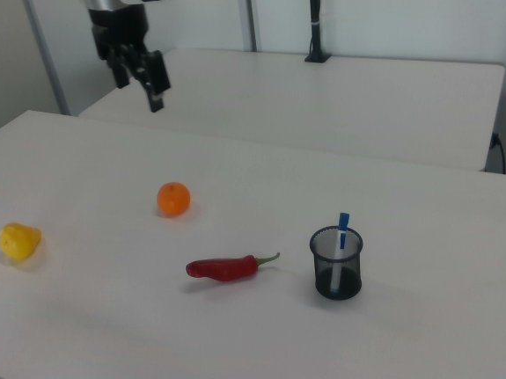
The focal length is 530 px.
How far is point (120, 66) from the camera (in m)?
0.833
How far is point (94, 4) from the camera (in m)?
0.678
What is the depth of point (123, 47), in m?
0.750
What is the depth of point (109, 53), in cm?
78.4
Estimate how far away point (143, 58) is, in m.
0.720
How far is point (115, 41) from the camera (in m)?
0.720
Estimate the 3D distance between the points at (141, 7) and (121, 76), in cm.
15.5
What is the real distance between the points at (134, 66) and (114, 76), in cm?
8.6
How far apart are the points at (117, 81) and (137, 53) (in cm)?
11.9
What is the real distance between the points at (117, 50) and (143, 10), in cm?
7.9
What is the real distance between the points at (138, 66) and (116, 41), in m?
0.053
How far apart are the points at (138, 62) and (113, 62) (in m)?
0.074
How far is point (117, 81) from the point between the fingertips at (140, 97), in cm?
4.7
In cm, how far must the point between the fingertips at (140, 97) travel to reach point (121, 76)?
4.8
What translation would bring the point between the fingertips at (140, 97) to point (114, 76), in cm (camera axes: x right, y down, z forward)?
-4.0, -3.3, 0.2
